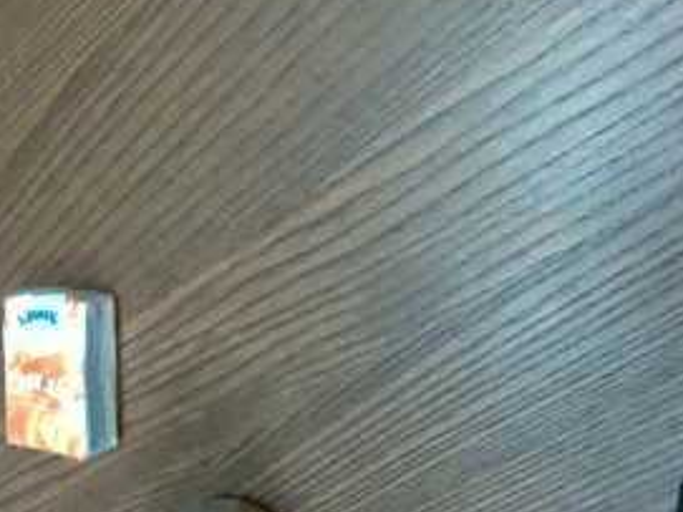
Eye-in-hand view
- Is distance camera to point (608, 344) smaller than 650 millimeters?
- Yes
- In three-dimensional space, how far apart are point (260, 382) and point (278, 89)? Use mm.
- ~128 millimeters
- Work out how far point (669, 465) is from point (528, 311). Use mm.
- ~69 millimeters
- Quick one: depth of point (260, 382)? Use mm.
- ~365 millimeters
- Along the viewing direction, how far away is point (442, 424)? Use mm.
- ~331 millimeters
